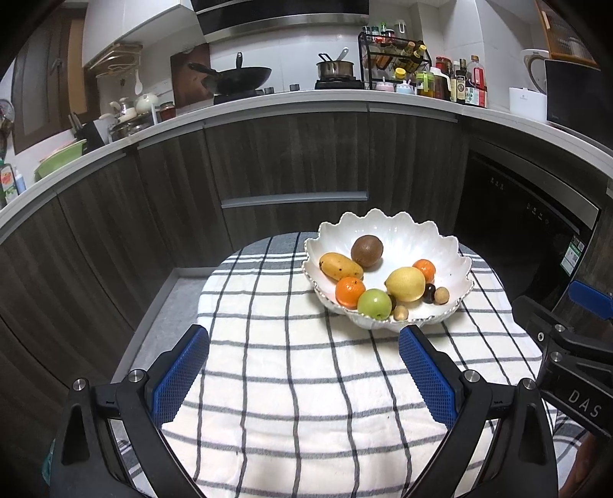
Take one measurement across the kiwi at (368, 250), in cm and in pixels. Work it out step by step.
True size ≈ 5.3 cm
Opposite edges: (355, 241), (379, 259)
Size in pixels = √((379 − 355)² + (259 − 241)²) = 30 px
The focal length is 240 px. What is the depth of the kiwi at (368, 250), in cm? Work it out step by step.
Distance = focal length × true size ÷ size in pixels = 240 × 5.3 ÷ 30 = 42.4 cm
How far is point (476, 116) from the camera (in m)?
0.514
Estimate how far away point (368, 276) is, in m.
0.406
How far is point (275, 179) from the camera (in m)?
0.845
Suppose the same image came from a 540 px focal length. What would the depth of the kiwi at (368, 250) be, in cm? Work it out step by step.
Distance = focal length × true size ÷ size in pixels = 540 × 5.3 ÷ 30 = 95.4 cm
